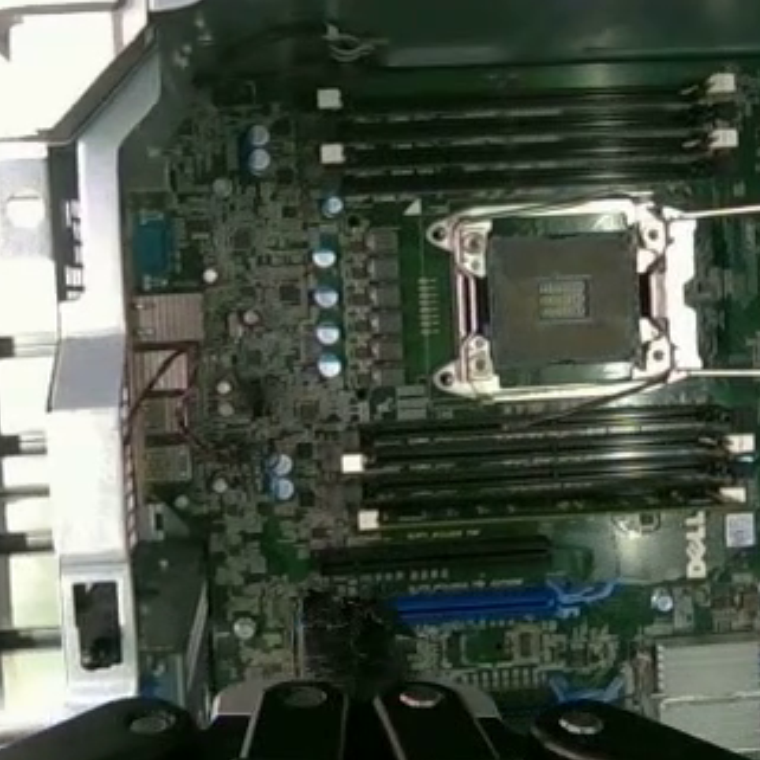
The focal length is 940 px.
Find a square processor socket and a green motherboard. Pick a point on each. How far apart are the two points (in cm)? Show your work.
Square processor socket: pixel (564, 290), depth ≈ 36.0 cm
Green motherboard: pixel (522, 377), depth ≈ 36.1 cm
Gap in the image plane ≈ 3.8 cm
Depth gap = 36.1 - 36.0 = 0.1 cm
Distance = sqrt(gap in the image plane^2 + depth gap^2) = sqrt(3.8^2 + 0.1^2) = 3.8 cm
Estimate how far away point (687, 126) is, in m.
0.356
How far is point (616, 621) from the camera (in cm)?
36.6
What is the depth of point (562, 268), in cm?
35.9
